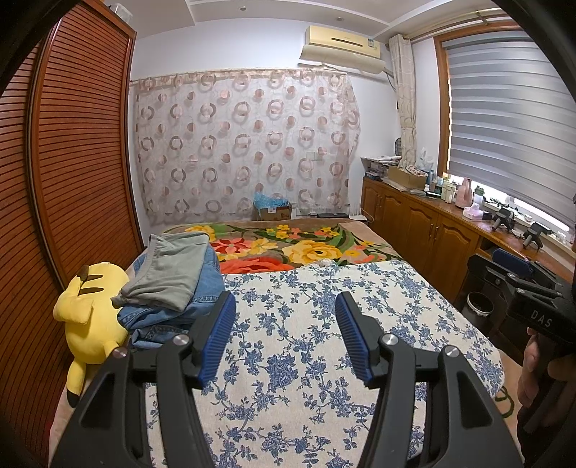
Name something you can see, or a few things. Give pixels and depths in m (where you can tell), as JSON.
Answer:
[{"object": "blue-flowered sheet", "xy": [288, 360], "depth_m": 0.313}, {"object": "yellow plush", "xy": [90, 324]}, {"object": "bright floral blanket", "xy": [310, 248], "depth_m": 1.262}, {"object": "bed", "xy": [306, 324], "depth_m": 0.386}]

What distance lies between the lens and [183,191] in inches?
78.80

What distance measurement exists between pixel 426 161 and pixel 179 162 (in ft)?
7.868

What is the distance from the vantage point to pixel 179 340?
0.238ft

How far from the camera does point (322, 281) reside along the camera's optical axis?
508mm

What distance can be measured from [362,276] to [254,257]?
72.5cm

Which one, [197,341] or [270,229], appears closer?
[197,341]

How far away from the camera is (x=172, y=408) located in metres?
0.043

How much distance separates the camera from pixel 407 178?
5.485ft

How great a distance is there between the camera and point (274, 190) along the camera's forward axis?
86.46 inches

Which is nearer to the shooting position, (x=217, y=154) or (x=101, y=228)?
(x=101, y=228)

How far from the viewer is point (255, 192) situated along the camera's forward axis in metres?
2.170

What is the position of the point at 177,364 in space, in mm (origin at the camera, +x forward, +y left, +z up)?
(61, 38, -43)

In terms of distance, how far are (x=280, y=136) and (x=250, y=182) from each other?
54.2 cm

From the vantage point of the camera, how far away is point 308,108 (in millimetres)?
1906

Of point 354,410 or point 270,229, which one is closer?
point 354,410

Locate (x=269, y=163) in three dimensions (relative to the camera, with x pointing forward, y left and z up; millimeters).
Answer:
(2082, 165, 746)

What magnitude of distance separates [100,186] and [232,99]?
1510 mm
